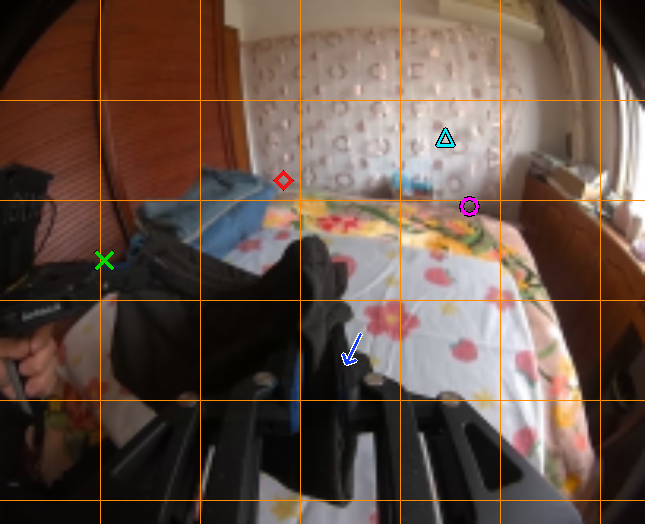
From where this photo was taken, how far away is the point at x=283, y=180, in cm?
224.5 cm
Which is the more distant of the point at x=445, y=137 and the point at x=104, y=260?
the point at x=445, y=137
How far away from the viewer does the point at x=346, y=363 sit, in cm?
8.5 cm
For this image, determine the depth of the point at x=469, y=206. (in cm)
170.8 cm
